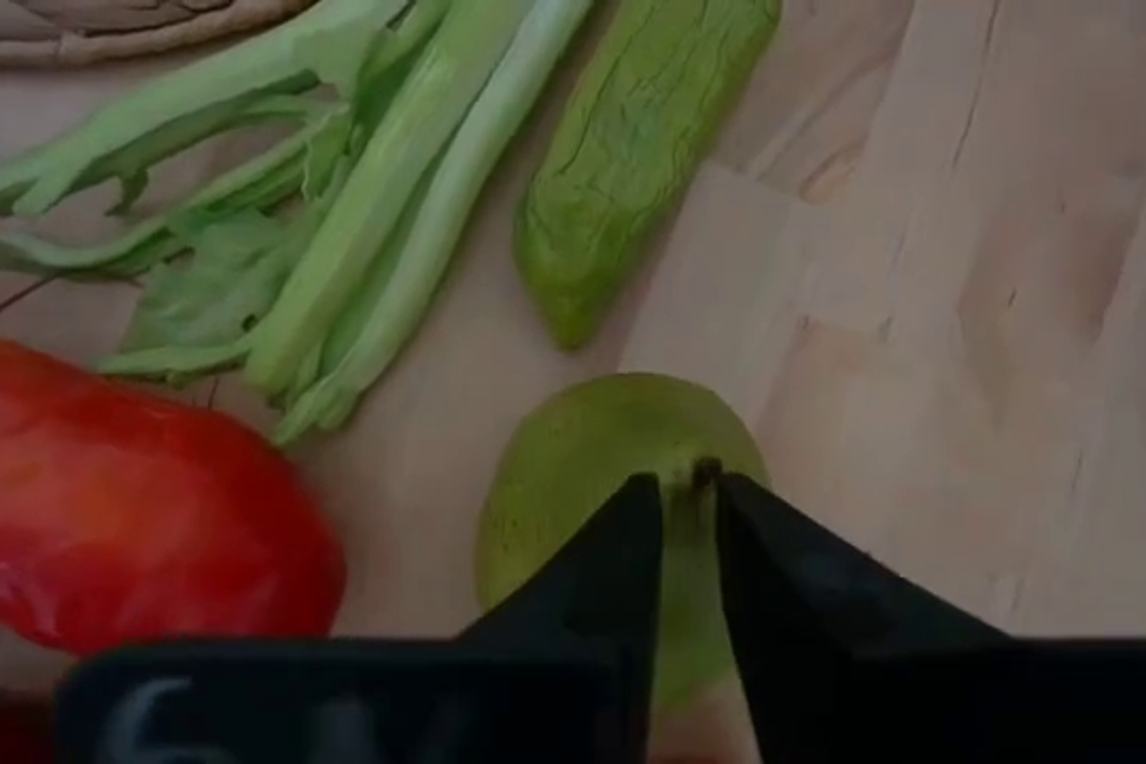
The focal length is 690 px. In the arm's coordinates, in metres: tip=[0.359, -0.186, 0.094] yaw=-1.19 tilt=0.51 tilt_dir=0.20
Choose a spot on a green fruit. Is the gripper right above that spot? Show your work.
Green fruit: at (631, 423)
Going straight down, the gripper lands at: (688, 508)
Gap right in the picture ≈ -0.008 m
Gap up in the picture ≈ 0.016 m
Picture right, in the arm's axes = (cos(yaw), sin(yaw)) = (cos(-1.19), sin(-1.19)) = (0.372, -0.928)
Picture up, in the arm's axes = (-sin(yaw), cos(yaw)) = (0.928, 0.372)
Move = gap right × picture right + gap up × picture up = -0.008 × (0.372, -0.928) + 0.016 × (0.928, 0.372) = (0.012, 0.013) m
Goal = tip + move = (0.359, -0.186) + (0.012, 0.013) = (0.371, -0.173) m
Distance to move = √(0.012² + 0.013²) = 0.018 m
Lined up (within 0.02 m)? 0.018 < 0.02, so yes
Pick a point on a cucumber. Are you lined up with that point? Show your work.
Cucumber: at (678, 56)
Going straight down, the gripper lands at: (688, 508)
Gap right in the picture ≈ 0.007 m
Gap up in the picture ≈ 0.117 m
Picture right, in the arm's axes = (cos(yaw), sin(yaw)) = (cos(-1.19), sin(-1.19)) = (0.372, -0.928)
Picture up, in the arm's axes = (-sin(yaw), cos(yaw)) = (0.928, 0.372)
Move = gap right × picture right + gap up × picture up = 0.007 × (0.372, -0.928) + 0.117 × (0.928, 0.372) = (0.111, 0.037) m
Goal = tip + move = (0.359, -0.186) + (0.111, 0.037) = (0.470, -0.149) m
Distance to move = √(0.111² + 0.037²) = 0.117 m
Lined up (within 0.02 m)? 0.117 ≥ 0.02, so no
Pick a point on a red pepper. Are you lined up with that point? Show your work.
Red pepper: at (141, 531)
Going straight down, the gripper lands at: (688, 508)
Gap right in the picture ≈ -0.110 m
Gap up in the picture ≈ -0.006 m
Picture right, in the arm's axes = (cos(yaw), sin(yaw)) = (cos(-1.19), sin(-1.19)) = (0.372, -0.928)
Picture up, in the arm's axes = (-sin(yaw), cos(yaw)) = (0.928, 0.372)
Move = gap right × picture right + gap up × picture up = -0.110 × (0.372, -0.928) + (-0.006) × (0.928, 0.372) = (-0.046, 0.100) m
Goal = tip + move = (0.359, -0.186) + (-0.046, 0.100) = (0.313, -0.086) m
Distance to move = √((-0.046)² + 0.100²) = 0.110 m
Lined up (within 0.02 m)? 0.110 ≥ 0.02, so no
